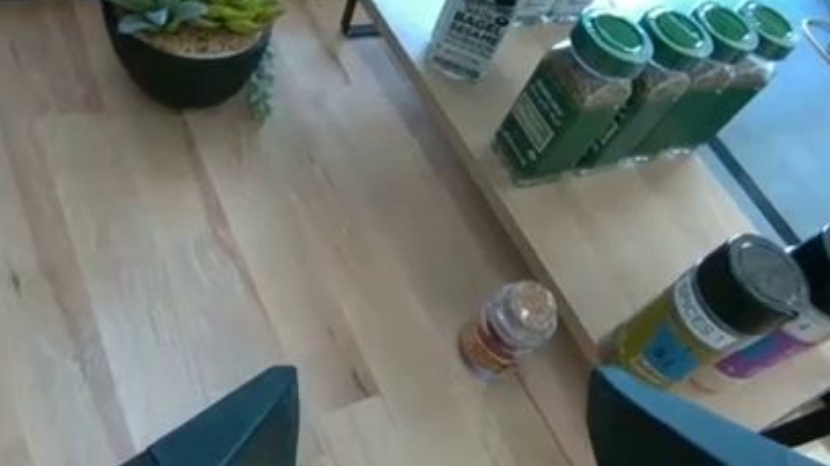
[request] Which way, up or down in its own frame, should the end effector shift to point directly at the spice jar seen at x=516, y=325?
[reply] Down
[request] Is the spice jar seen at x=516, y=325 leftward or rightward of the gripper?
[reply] Right
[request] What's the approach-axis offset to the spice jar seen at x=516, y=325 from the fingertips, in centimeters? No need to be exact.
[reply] ~23 centimeters
